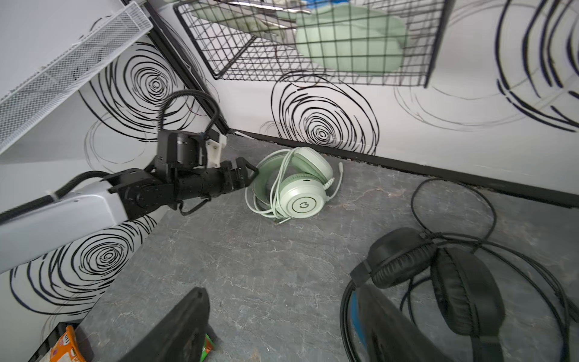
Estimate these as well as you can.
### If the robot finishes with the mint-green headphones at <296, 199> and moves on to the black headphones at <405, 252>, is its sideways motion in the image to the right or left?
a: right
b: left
a

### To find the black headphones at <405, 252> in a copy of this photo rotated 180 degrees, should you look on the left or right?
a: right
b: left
b

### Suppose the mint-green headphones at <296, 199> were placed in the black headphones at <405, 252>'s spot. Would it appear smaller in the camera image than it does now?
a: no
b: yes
a

